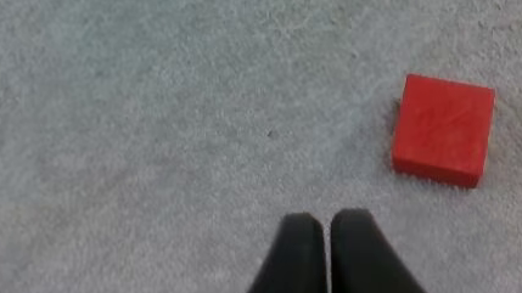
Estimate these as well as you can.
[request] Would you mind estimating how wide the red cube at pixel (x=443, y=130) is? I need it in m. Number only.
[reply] 0.04
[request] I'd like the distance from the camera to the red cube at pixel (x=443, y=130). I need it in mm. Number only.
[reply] 324
